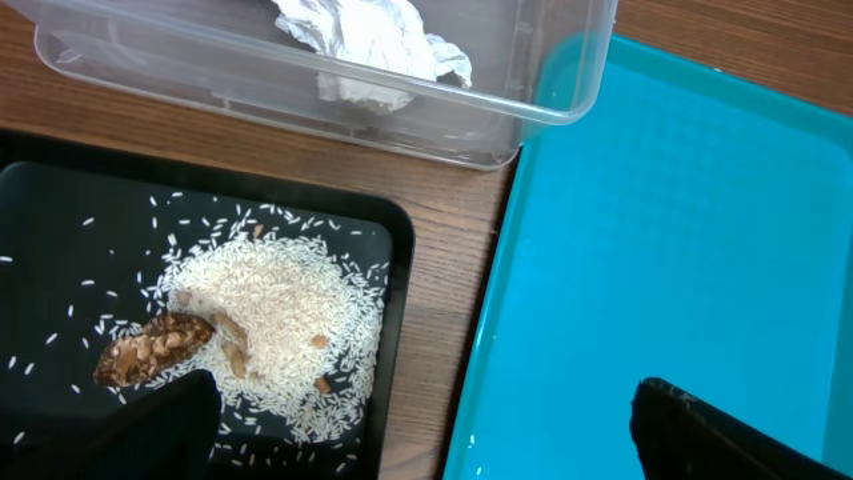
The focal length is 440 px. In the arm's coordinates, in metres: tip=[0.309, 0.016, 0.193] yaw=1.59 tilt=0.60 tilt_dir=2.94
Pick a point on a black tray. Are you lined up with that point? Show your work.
Black tray: at (69, 182)
Going straight down, the gripper lands at: (381, 328)
Gap right in the picture ≈ -0.197 m
Gap up in the picture ≈ 0.089 m
Picture right, in the arm's axes = (cos(yaw), sin(yaw)) = (cos(1.59), sin(1.59)) = (-0.019, 1.000)
Picture up, in the arm's axes = (-sin(yaw), cos(yaw)) = (-1.000, -0.019)
Move = gap right × picture right + gap up × picture up = -0.197 × (-0.019, 1.000) + 0.089 × (-1.000, -0.019) = (-0.085, -0.199) m
New position = tip + move = (0.309, 0.016) + (-0.085, -0.199) = (0.224, -0.183) m
Length of the move = √((-0.085)² + (-0.199)²) = 0.216 m
Lined up (within 0.02 m)? 0.216 ≥ 0.02, so no
